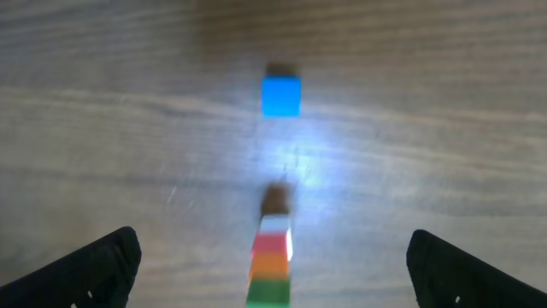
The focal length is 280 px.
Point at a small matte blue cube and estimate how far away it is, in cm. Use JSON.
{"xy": [279, 85], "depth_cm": 19.7}
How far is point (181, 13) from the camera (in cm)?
21.1
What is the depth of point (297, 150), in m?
0.237
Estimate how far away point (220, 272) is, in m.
0.284
